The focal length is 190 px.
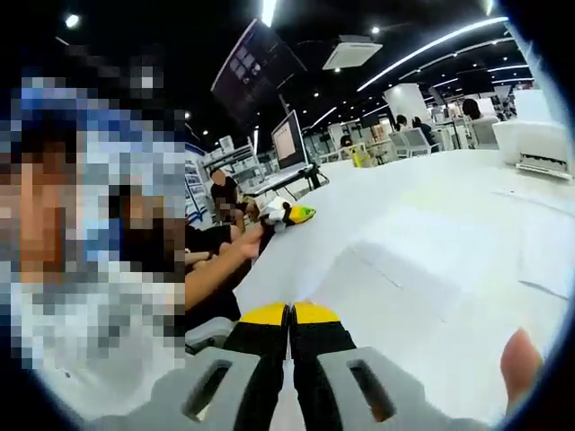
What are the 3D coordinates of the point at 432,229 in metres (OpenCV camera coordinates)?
(0.259, 0.021, 0.266)

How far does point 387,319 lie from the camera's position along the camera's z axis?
0.164 metres

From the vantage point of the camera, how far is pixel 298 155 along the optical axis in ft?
2.559

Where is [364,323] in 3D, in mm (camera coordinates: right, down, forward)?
(85, 118, 174)

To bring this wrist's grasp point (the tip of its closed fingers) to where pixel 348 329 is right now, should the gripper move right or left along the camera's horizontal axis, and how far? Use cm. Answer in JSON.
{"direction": "right", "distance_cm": 5.6}

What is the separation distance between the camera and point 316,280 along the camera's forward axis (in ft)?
0.954

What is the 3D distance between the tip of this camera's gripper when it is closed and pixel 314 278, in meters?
0.178

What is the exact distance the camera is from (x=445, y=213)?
0.939 ft

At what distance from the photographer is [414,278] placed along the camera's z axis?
196 millimetres

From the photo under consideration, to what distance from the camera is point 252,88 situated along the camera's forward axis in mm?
734

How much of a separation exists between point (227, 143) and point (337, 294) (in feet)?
15.176

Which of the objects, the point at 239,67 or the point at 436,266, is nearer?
the point at 436,266

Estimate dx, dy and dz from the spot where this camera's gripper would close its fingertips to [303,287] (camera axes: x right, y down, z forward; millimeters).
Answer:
(13, 56, 158)

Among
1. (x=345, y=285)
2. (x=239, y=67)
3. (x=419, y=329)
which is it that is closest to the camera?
(x=419, y=329)

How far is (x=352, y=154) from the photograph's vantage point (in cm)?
240.0

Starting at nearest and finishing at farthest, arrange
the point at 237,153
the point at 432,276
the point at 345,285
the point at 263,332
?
the point at 263,332
the point at 432,276
the point at 345,285
the point at 237,153

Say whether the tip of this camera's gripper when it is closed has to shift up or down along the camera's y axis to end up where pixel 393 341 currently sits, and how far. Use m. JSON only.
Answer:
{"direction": "down", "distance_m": 0.066}

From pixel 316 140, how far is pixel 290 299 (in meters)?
5.222

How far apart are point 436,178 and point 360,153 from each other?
7.051 feet

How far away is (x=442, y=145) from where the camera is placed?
2188 millimetres

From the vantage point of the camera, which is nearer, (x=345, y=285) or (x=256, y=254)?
(x=345, y=285)

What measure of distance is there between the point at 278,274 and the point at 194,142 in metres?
4.750

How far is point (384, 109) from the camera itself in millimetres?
4697

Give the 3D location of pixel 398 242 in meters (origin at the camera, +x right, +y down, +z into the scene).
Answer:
(0.191, 0.044, 0.287)

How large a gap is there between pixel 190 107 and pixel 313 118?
10.826 feet

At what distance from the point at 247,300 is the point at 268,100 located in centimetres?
81.4

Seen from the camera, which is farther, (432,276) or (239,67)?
(239,67)
